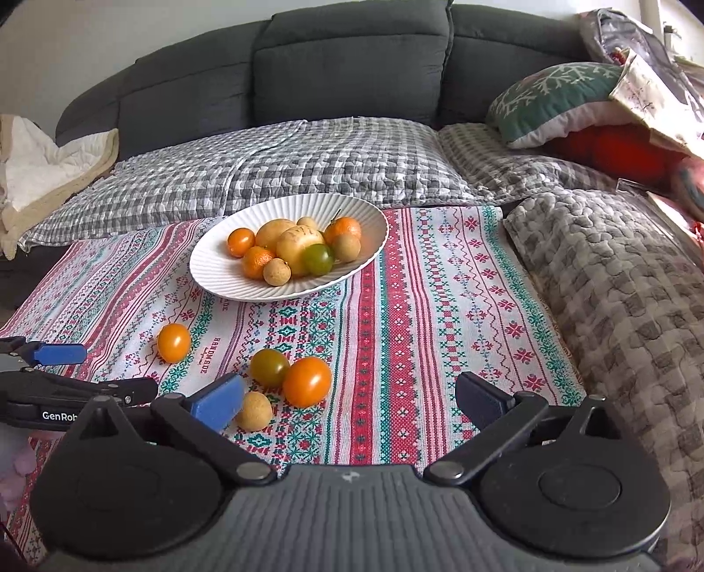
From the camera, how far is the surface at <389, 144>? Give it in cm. 56.0
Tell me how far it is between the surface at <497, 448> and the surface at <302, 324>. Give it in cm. 23.5
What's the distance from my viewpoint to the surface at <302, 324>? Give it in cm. 28.4
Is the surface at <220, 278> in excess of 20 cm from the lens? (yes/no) Yes.
